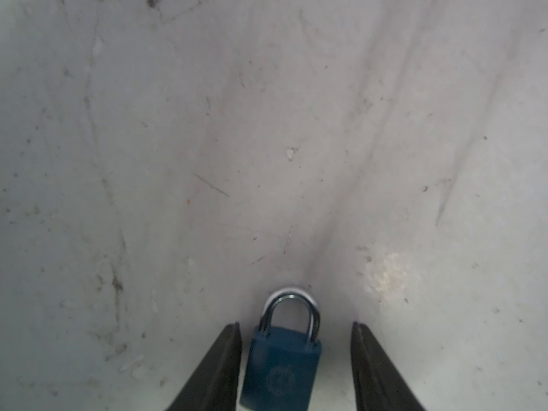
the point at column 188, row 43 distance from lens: 9 cm
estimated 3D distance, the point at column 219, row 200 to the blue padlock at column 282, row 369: 6 cm
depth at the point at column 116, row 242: 10 cm
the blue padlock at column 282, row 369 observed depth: 9 cm
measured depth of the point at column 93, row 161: 10 cm
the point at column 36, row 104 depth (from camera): 10 cm
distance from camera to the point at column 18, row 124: 10 cm
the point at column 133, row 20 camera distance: 9 cm
